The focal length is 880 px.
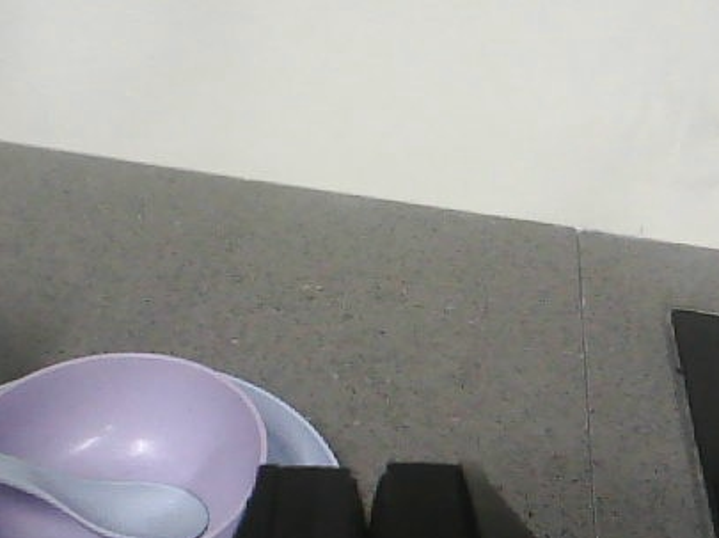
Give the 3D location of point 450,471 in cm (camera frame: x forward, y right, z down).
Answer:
(11.2, 1.2, 2.6)

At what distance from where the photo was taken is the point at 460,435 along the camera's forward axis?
48.8 cm

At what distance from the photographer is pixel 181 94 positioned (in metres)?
0.709

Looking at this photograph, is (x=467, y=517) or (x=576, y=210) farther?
(x=576, y=210)

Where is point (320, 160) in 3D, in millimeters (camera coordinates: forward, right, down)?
(716, -32, -88)

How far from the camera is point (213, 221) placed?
0.673m

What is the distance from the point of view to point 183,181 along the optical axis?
28.44 inches

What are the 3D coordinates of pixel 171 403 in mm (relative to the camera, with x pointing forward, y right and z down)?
(432, -93, 67)

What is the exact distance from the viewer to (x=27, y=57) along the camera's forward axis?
2.350 feet

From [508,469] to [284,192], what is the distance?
0.335m

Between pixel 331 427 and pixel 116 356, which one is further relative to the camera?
pixel 331 427

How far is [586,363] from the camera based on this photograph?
55.5cm

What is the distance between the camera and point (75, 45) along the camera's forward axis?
0.702 metres

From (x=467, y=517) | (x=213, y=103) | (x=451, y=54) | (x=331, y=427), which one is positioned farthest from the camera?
(x=213, y=103)

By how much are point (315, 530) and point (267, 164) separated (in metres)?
0.645

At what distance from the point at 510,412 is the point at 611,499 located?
7.8 cm

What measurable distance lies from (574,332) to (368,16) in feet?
0.898

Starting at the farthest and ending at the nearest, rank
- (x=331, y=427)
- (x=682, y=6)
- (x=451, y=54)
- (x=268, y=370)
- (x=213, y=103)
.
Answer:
(x=213, y=103), (x=451, y=54), (x=682, y=6), (x=268, y=370), (x=331, y=427)

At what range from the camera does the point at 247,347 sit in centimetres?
54.4

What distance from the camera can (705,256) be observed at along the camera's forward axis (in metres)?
0.681

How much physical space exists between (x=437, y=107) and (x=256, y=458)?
37.0 centimetres

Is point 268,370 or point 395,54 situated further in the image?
point 395,54
